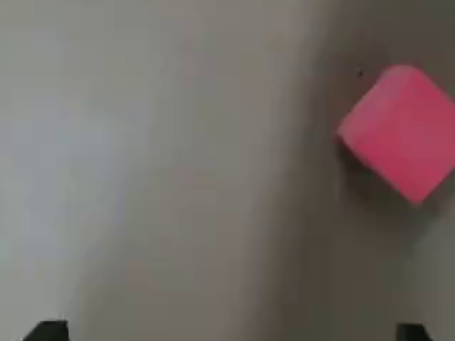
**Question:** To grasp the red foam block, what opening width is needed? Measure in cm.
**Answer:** Roughly 7.5 centimeters.

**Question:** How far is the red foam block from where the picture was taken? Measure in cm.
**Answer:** It's about 33.4 centimeters away.

